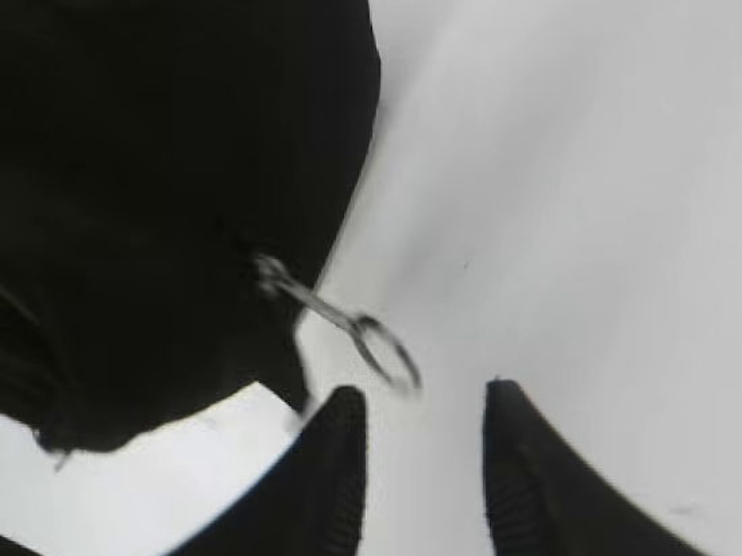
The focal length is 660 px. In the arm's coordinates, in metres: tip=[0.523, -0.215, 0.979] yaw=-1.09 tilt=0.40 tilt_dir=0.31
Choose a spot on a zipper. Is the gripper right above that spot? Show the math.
Zipper: at (337, 321)
Spot straight below the gripper: (392, 338)
Error right in the image ≈ -0.026 m
Error up in the image ≈ 0.009 m
Image right, in the arm's axes = (cos(yaw), sin(yaw)) = (cos(-1.09), sin(-1.09)) = (0.462, -0.887)
Image up, in the arm's axes = (-sin(yaw), cos(yaw)) = (0.887, 0.462)
Move = error right × image right + error up × image up = -0.026 × (0.462, -0.887) + 0.009 × (0.887, 0.462) = (-0.004, 0.027) m
New position = tip + move = (0.523, -0.215) + (-0.004, 0.027) = (0.519, -0.188) m
Distance to move = √((-0.004)² + 0.027²) = 0.027 m
Lined up (within 0.02 m)? 0.027 ≥ 0.02, so no
